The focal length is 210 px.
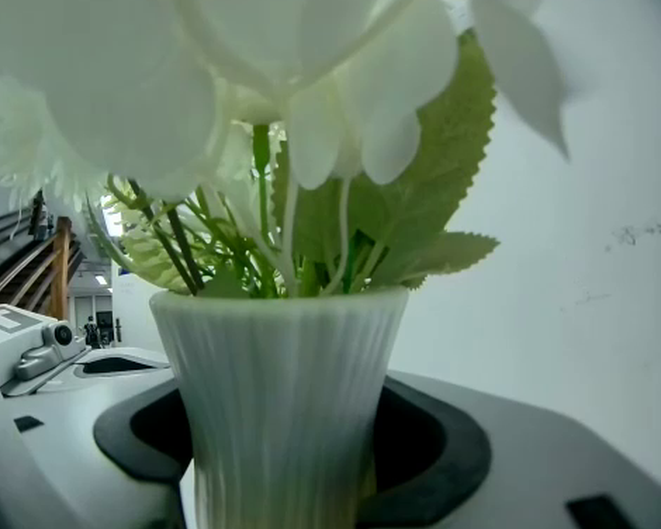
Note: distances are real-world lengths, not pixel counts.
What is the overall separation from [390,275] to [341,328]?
0.030 meters

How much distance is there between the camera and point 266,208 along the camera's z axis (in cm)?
6.9

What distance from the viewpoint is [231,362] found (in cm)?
5.9

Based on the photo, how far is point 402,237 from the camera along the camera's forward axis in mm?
78

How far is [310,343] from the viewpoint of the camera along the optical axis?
0.062 m

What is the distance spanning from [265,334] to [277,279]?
0.076ft

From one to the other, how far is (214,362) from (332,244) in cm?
5.7

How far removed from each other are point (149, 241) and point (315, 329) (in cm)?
7.3

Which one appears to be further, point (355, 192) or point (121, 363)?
point (121, 363)

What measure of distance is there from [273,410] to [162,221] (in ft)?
0.263

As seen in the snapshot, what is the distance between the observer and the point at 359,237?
0.252 ft

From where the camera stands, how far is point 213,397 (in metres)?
0.062

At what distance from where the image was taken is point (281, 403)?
6.4 centimetres

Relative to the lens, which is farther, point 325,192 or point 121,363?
point 121,363

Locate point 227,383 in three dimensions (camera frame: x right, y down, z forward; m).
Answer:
(-0.034, 0.041, 0.060)

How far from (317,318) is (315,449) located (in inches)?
2.38

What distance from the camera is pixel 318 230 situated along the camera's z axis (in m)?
0.072

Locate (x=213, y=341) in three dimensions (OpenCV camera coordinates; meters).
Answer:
(-0.036, 0.024, 0.058)

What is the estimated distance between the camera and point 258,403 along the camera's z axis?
62mm

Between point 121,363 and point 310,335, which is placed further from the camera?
point 121,363

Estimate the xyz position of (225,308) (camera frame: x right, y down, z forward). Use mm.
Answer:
(-30, 13, 56)
